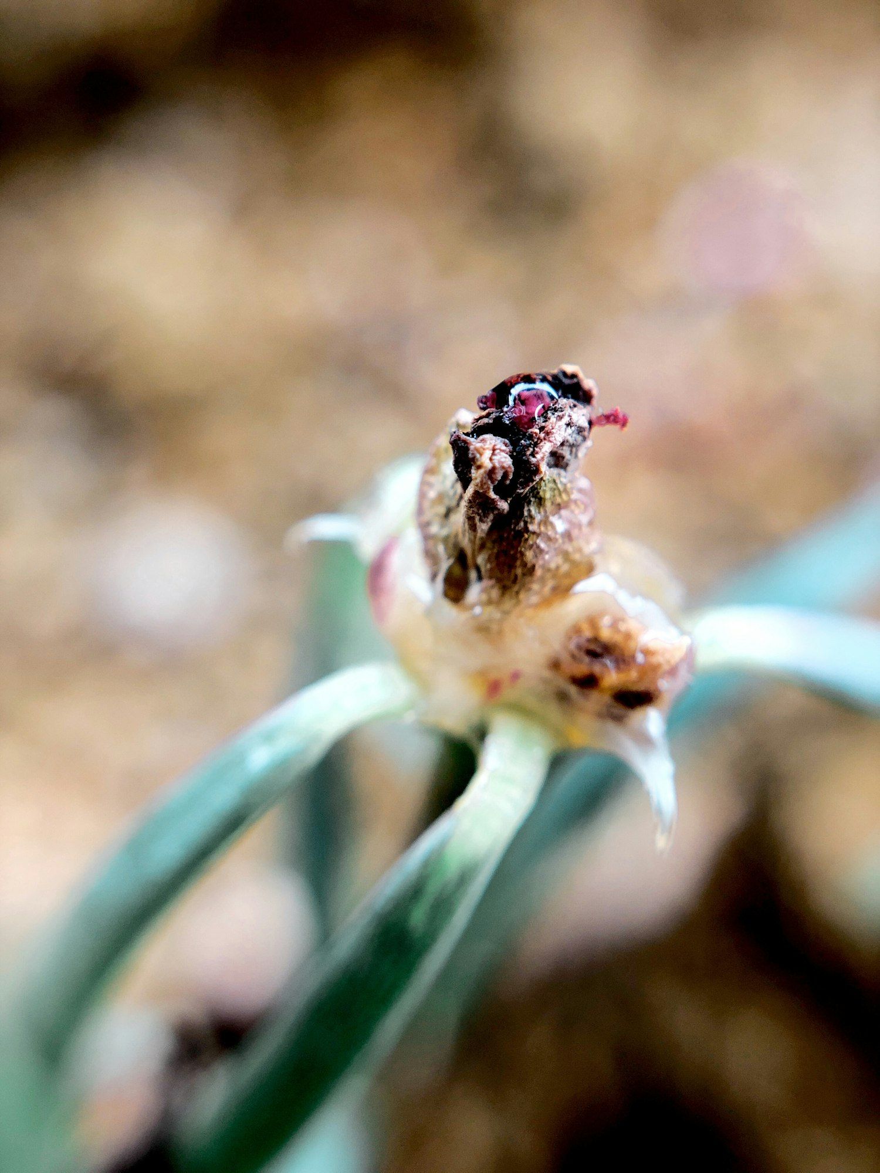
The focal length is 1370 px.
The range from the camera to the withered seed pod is 50 millimeters.
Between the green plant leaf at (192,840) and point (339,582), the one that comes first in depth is the green plant leaf at (192,840).
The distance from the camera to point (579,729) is 52 millimeters.
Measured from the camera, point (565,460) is 50 millimeters away.
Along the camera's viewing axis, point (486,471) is 48 millimeters out.
